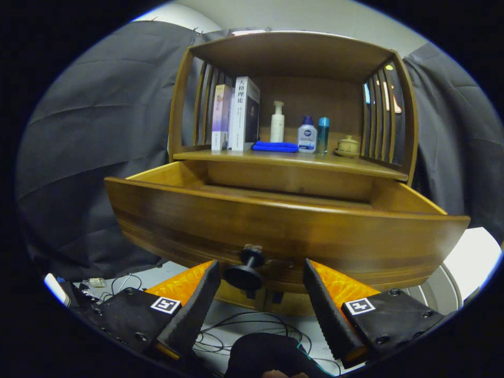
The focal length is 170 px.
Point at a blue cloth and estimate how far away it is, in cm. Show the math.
Pixel: (274, 147)
Edge pixels: (253, 145), (298, 148)
Size in pixels = √((298 − 253)² + (148 − 145)²) = 45 px
True size ≈ 12.6 cm
Distance = focal length × true size ÷ size in pixels = 170 × 12.6 ÷ 45 = 47.6 cm
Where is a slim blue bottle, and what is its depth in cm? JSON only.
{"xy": [323, 135], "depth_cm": 47.7}
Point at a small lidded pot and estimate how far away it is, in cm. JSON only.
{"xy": [348, 145], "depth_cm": 47.1}
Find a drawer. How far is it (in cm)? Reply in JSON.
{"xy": [283, 231], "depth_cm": 13.3}
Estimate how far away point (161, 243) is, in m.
0.186
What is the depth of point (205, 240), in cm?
16.0
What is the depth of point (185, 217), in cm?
15.4
